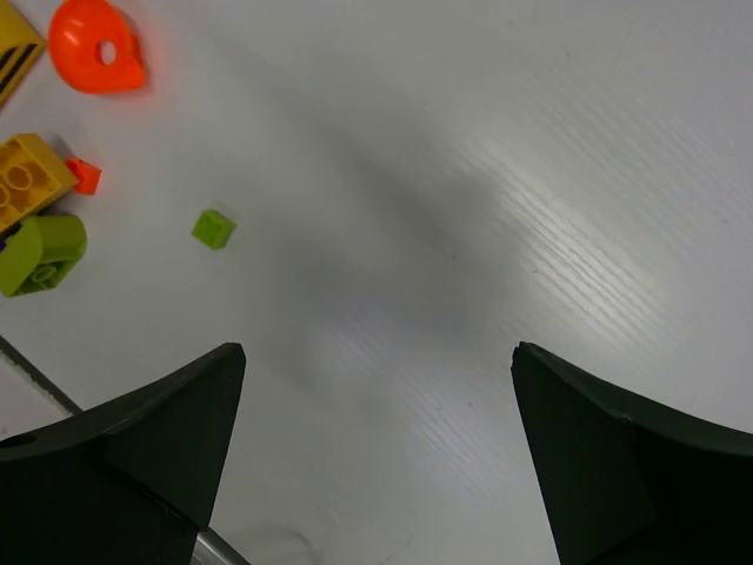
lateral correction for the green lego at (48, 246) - Left: 17.9 centimetres
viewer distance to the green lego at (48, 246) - 24.9 centimetres
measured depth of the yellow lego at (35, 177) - 24.0 centimetres
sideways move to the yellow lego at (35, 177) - Left: 17.9 centimetres
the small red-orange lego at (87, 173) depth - 25.9 centimetres
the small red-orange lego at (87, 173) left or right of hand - Left
